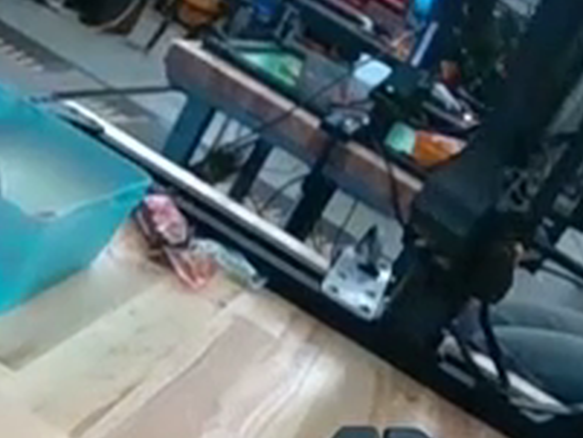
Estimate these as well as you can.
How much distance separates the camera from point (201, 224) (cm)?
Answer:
78.2
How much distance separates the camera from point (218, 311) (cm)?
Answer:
65.6
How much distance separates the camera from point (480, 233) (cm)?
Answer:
71.2
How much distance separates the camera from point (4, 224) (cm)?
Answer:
45.8
